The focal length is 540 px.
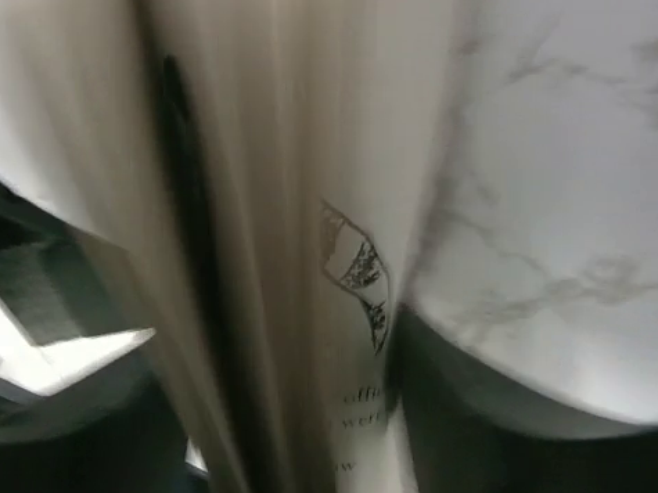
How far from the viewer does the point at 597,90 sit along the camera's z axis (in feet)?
0.361

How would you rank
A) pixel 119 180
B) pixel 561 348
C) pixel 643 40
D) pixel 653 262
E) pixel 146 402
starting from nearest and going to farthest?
1. pixel 146 402
2. pixel 643 40
3. pixel 653 262
4. pixel 561 348
5. pixel 119 180

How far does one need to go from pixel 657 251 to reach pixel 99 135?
182 millimetres

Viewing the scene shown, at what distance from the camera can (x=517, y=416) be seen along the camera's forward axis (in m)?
0.073

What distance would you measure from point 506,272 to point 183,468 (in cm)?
9.1

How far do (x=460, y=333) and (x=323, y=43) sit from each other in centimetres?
9.0

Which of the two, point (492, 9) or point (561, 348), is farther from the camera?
point (561, 348)

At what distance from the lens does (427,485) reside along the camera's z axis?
9.5cm

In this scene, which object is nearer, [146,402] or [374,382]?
[146,402]

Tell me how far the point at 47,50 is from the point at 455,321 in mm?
170

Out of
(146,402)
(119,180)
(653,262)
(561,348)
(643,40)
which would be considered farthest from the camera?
(119,180)

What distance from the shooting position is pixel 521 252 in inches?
5.40

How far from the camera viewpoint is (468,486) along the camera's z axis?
7.0 cm

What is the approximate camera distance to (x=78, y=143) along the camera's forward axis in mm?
209

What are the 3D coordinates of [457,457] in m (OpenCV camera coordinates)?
(0.017, 0.029, 0.074)

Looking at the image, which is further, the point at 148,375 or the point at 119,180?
the point at 119,180

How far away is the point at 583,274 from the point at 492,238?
0.023m

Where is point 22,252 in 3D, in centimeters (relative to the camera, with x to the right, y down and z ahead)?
(-11.0, 0.2, 18.8)

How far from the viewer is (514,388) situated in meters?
0.088

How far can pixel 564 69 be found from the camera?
11.1cm

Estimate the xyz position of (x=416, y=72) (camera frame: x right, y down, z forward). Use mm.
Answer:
(20, -40, 125)

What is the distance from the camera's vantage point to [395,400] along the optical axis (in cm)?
12.5
